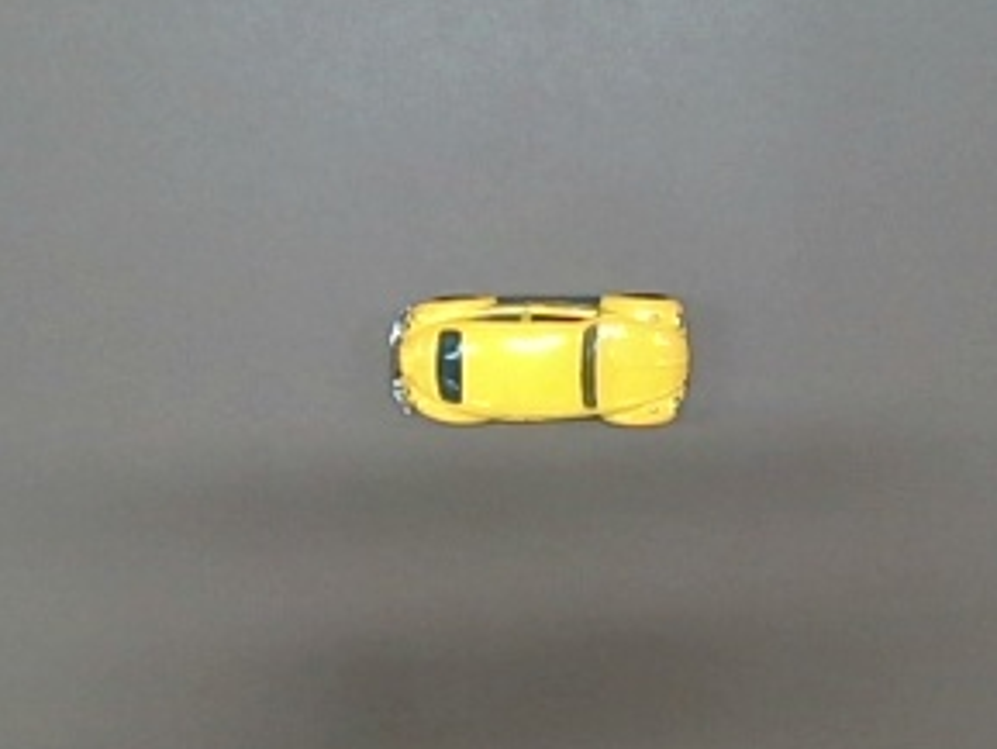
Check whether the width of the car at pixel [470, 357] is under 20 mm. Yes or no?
No
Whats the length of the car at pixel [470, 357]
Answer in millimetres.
108
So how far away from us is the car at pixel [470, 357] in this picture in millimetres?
476
